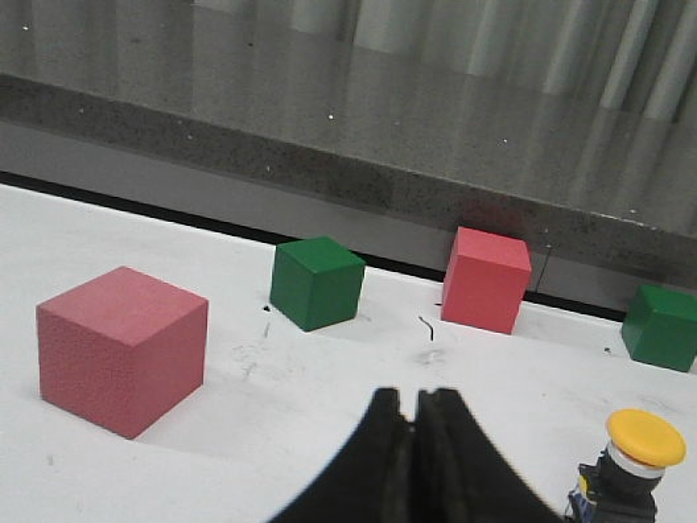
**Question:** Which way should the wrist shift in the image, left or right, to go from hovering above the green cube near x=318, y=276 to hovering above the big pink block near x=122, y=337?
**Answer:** Left.

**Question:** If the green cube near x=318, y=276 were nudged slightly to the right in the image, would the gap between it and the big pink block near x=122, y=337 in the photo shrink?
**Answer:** No.

